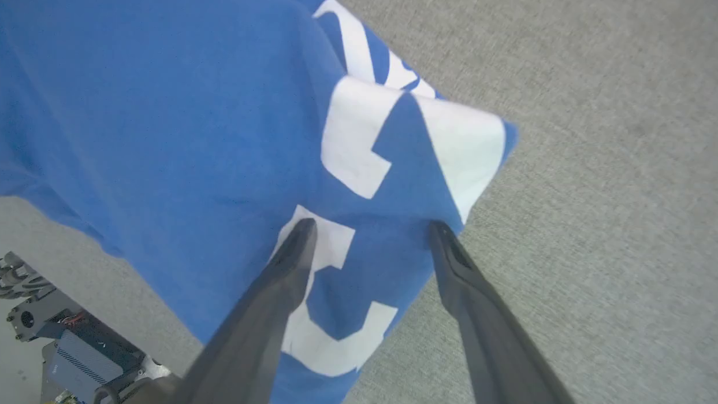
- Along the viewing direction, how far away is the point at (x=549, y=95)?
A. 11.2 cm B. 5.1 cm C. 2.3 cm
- A. 11.2 cm
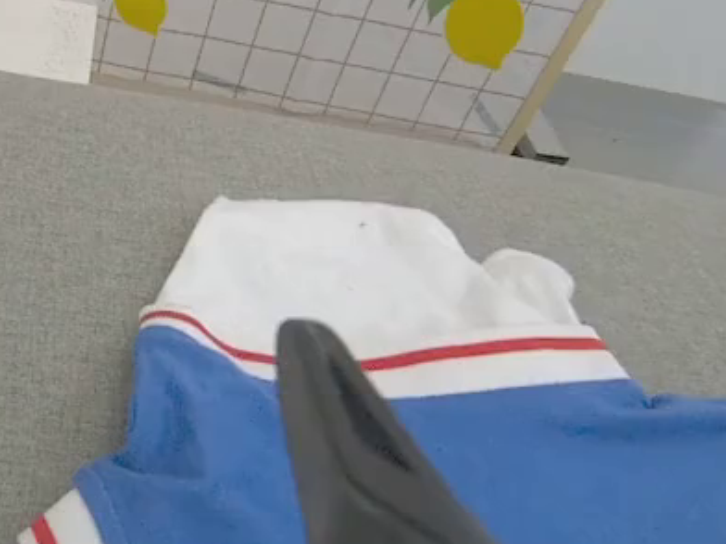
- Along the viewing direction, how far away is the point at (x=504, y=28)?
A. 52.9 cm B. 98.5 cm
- B. 98.5 cm
